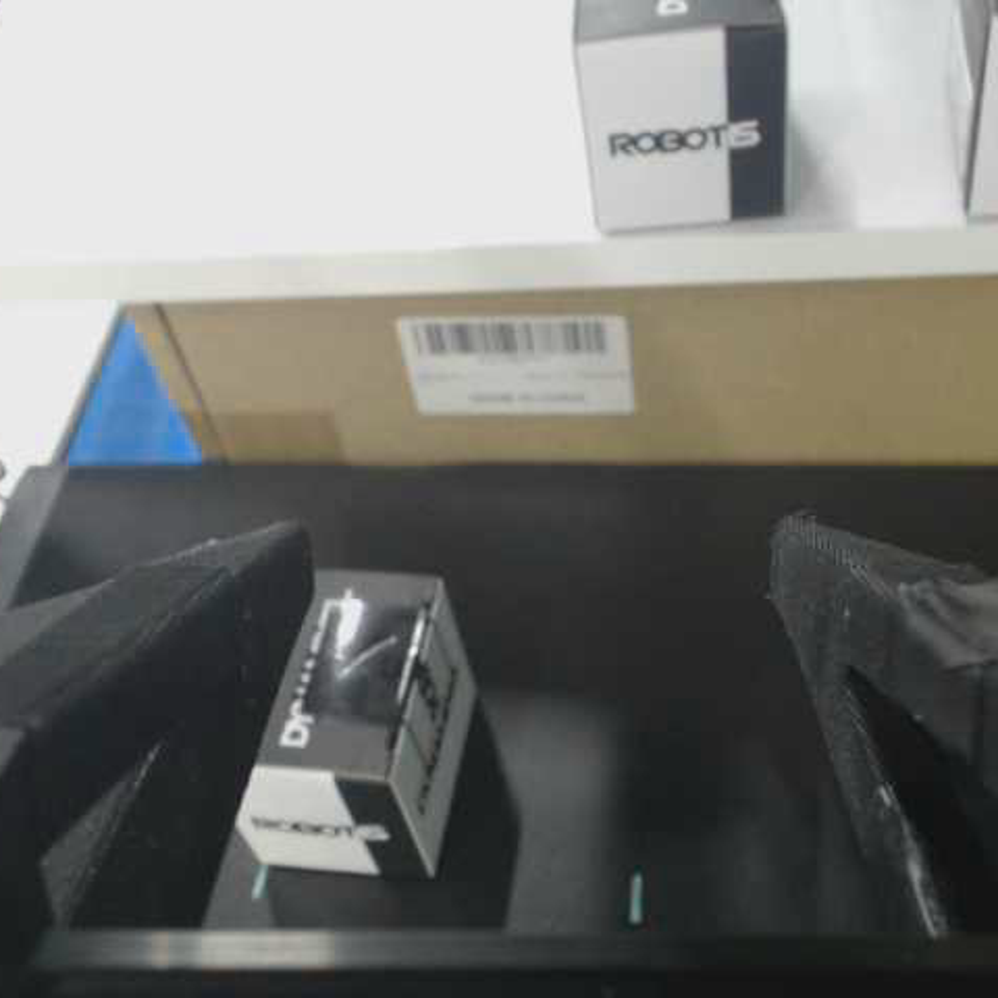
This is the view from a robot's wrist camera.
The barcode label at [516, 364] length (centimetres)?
7.0 cm
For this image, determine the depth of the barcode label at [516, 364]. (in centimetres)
41.1 cm
